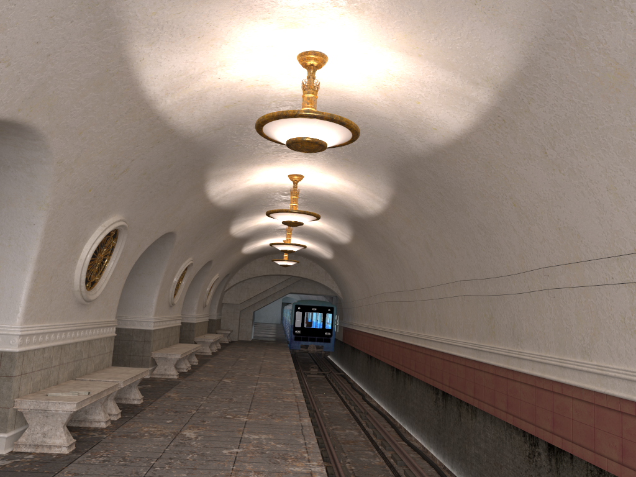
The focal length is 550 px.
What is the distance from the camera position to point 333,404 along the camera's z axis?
16345mm

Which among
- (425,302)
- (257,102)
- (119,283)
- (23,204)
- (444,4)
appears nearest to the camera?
(444,4)

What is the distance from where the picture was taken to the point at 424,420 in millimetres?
11212

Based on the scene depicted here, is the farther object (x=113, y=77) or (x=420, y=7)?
(x=113, y=77)

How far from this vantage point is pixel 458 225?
7.82 m

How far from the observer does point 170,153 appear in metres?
6.95

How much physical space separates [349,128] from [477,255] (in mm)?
3517

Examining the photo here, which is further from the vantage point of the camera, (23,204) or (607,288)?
(23,204)

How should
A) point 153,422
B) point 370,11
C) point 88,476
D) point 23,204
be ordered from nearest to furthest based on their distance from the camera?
1. point 370,11
2. point 88,476
3. point 23,204
4. point 153,422

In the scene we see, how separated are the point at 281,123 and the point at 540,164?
2444 millimetres

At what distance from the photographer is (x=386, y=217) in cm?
1056

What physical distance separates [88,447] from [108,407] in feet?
4.80

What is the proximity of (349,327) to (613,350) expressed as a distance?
17820 mm

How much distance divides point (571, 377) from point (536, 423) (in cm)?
98

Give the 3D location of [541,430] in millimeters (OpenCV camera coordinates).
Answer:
(2504, 2155, 6176)

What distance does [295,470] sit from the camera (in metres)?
5.39

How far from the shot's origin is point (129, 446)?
19.3ft

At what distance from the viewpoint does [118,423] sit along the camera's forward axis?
6.97 meters

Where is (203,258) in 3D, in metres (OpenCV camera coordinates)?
(-3.06, 0.52, 14.71)

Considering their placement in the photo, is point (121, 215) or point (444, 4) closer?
point (444, 4)

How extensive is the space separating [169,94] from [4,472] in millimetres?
3749

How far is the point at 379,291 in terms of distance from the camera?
15.6 meters

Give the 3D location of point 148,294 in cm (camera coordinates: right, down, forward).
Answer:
(-352, 117, 1147)
